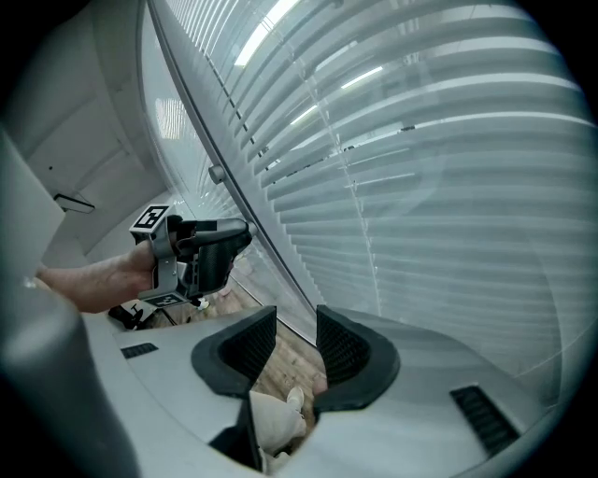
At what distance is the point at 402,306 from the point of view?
169 millimetres

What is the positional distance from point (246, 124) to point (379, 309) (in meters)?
0.348

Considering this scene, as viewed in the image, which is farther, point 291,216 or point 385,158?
point 291,216

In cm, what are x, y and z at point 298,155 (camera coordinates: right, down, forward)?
(0.0, -9.2, 14.3)

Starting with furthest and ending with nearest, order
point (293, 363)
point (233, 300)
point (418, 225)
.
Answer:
1. point (233, 300)
2. point (293, 363)
3. point (418, 225)

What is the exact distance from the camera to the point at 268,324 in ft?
0.291

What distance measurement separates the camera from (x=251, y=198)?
8.64 inches

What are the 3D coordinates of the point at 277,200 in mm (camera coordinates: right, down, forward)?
(-31, -57, 206)

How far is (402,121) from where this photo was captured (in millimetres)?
69

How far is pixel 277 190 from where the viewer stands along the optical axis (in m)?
0.197

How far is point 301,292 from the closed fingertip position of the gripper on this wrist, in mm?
219

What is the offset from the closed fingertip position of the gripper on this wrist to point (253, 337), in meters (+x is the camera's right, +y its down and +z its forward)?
(-0.019, 0.005, -0.036)

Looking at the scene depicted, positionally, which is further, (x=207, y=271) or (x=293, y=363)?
(x=293, y=363)

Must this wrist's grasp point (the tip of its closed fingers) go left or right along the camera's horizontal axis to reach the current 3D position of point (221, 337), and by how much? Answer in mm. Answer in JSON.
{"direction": "left", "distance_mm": 28}

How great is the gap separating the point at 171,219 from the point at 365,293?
32.0 cm

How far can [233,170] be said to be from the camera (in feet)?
0.654

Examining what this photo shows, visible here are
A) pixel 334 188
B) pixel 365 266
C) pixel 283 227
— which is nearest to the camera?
pixel 334 188

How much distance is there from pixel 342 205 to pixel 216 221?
0.587 ft

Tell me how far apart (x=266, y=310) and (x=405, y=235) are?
0.456 ft

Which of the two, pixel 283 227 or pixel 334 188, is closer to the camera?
pixel 334 188

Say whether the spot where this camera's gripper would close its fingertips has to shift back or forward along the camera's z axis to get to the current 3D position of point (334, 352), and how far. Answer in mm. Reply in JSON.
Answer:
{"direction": "back", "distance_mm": 33}

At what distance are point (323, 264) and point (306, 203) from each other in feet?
0.362

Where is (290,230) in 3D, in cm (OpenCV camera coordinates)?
(-1.4, -1.4, 23.2)

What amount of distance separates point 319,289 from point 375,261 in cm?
16.8

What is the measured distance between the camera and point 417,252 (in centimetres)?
11.7

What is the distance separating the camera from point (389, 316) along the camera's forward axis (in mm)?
201

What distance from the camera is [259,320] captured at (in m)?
0.078
